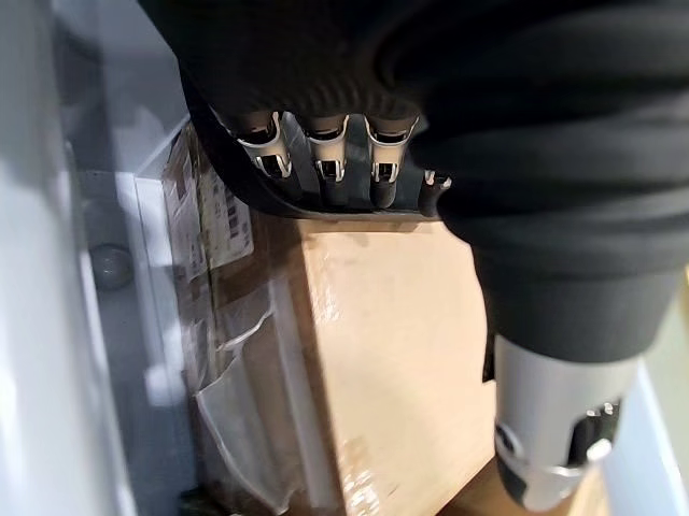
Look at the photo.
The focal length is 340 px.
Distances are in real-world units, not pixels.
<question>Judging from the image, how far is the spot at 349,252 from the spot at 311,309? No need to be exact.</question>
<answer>4cm.</answer>
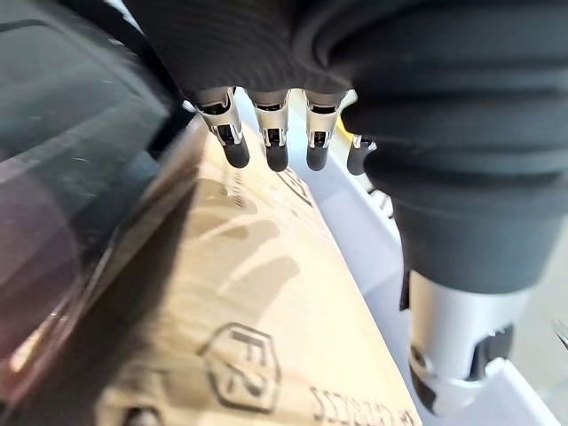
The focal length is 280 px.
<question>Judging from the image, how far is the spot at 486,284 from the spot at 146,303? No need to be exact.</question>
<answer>10cm.</answer>
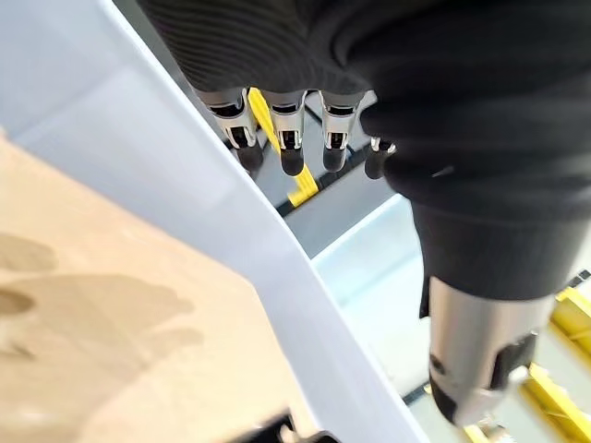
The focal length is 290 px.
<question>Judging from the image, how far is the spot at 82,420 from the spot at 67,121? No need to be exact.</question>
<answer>19cm.</answer>
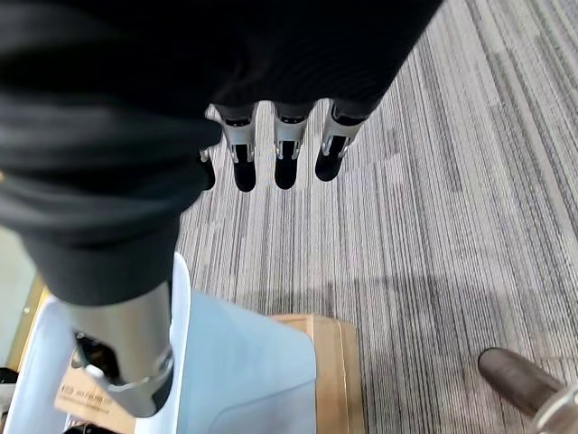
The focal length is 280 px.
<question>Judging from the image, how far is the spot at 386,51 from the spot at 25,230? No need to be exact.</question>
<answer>11cm.</answer>
